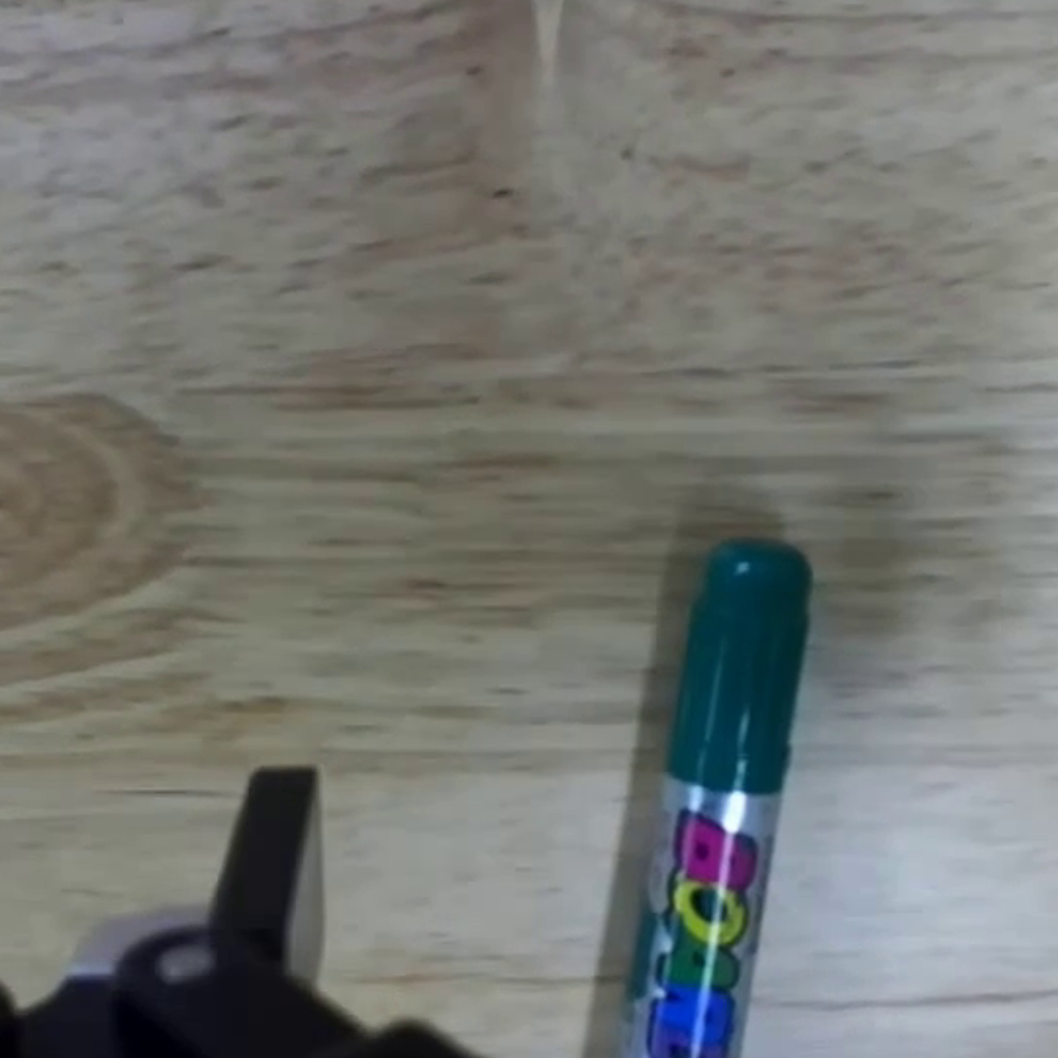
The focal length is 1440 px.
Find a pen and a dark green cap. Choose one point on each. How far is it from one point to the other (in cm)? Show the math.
Pen: pixel (727, 747), depth ≈ 19.7 cm
Dark green cap: pixel (755, 590), depth ≈ 19.5 cm
Difference in the image plane ≈ 2.2 cm
Depth difference = 19.7 - 19.5 = 0.2 cm
Straight-line distance = √(difference in the image plane² + depth difference²) = √(2.2² + 0.2²) = 2.2 cm
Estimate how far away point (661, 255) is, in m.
0.196
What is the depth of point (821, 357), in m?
0.199
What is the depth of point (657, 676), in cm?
21.1
